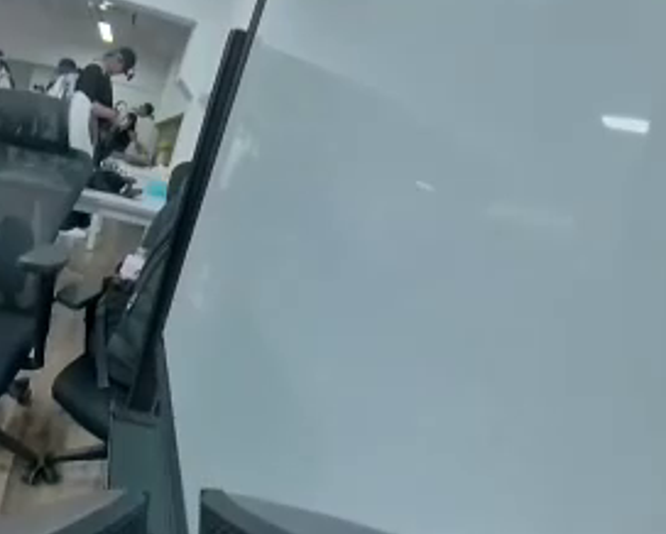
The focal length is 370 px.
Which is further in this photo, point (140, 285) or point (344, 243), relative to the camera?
point (140, 285)

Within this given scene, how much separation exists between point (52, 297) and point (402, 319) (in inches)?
35.38

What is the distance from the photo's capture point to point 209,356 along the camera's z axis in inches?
8.83

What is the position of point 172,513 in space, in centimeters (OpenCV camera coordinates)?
(-8.2, 14.2, 17.1)

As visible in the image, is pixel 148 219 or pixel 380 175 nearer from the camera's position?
pixel 380 175

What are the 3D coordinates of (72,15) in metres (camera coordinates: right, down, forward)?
(-2.154, -2.494, 2.599)

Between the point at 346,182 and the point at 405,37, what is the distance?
0.181 ft

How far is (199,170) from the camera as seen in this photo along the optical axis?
1.140ft

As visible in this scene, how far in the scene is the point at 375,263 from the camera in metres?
0.12

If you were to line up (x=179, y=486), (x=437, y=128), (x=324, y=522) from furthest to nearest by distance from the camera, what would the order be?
(x=179, y=486) → (x=437, y=128) → (x=324, y=522)

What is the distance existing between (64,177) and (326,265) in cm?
117.3

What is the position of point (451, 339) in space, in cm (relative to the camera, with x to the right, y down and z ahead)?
(2.8, 1.6, 8.9)

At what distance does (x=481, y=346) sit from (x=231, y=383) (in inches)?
5.52

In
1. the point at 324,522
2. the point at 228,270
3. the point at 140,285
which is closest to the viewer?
the point at 324,522

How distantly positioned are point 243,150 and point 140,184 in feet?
4.92

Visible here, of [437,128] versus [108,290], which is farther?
[108,290]

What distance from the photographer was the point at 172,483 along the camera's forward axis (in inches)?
7.43

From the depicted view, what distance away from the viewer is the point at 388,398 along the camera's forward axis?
9.9 centimetres

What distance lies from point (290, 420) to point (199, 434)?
10.4 centimetres

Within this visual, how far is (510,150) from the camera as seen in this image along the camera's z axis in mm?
88

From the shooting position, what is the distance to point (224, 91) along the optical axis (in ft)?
1.09

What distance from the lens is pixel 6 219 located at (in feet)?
2.69

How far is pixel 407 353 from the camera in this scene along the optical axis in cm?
9.8
